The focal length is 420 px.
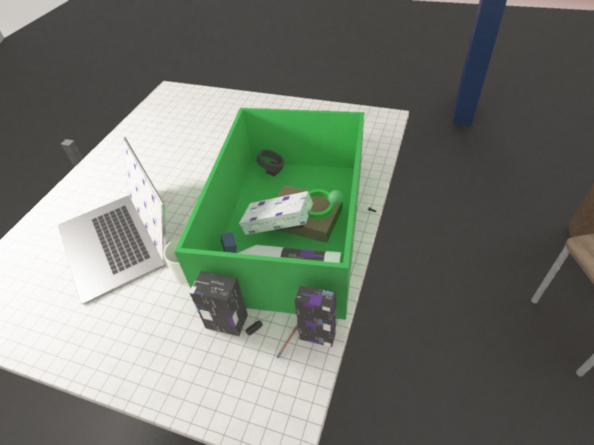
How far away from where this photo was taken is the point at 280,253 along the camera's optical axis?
1117mm

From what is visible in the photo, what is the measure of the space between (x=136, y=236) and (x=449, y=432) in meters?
1.462

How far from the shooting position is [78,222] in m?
1.358

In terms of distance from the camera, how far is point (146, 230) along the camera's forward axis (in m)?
1.313

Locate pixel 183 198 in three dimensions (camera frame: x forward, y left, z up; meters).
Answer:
(1.419, 0.379, 0.081)

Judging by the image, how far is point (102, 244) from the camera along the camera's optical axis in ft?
4.215

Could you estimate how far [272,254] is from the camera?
1.117m

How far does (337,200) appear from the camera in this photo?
1.187m

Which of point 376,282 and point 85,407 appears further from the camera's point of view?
point 376,282

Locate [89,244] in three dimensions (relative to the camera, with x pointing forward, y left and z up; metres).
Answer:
(1.290, 0.632, -0.067)

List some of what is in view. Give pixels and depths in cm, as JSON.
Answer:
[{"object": "laptop", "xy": [117, 236], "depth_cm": 130.2}, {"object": "ball", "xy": [335, 197], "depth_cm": 118.4}, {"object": "screwdriver", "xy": [255, 326], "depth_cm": 105.5}, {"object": "box", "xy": [316, 315], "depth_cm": 93.4}]

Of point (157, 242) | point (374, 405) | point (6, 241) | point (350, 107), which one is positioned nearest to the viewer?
point (157, 242)

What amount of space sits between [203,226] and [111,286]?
324mm

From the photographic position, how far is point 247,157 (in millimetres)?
1460

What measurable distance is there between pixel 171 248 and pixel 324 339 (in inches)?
19.38

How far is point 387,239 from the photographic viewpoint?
2461mm

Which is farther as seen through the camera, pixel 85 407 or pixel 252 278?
pixel 85 407

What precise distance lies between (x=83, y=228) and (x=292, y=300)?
74.7 centimetres
